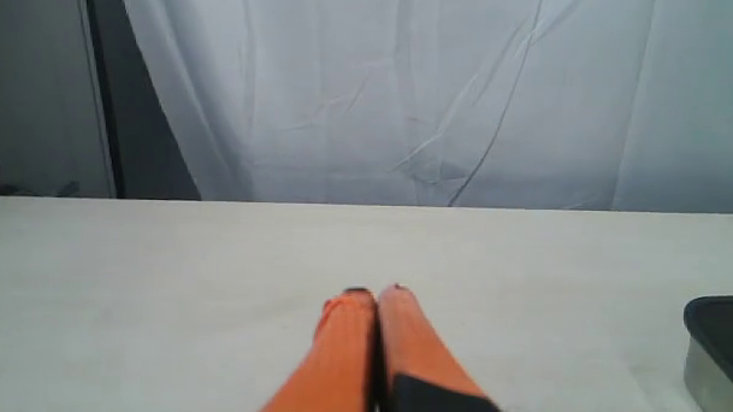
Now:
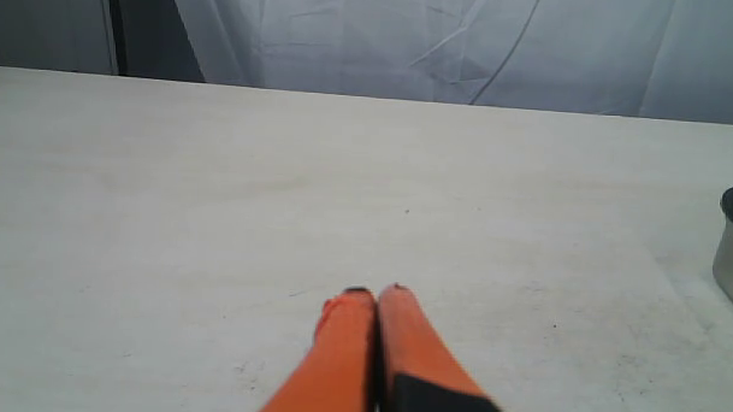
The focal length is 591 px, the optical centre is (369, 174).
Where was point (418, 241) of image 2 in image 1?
hidden
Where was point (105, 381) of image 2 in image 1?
out of view
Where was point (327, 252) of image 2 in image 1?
hidden
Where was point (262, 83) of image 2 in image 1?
[253, 196]
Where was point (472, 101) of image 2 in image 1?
[452, 201]
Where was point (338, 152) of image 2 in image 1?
[325, 269]
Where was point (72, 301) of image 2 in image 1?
out of view
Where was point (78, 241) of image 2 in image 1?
[78, 388]
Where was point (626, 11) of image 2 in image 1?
[589, 112]
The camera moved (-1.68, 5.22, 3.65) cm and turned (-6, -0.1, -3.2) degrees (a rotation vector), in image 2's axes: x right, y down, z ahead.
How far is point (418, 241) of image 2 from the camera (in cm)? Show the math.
Same point in image 1: hidden, so can't triangulate
Estimated depth ≈ 46.2 cm
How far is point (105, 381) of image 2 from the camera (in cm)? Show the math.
Same point in image 1: out of view, so can't triangulate
Estimated depth ≈ 32.6 cm
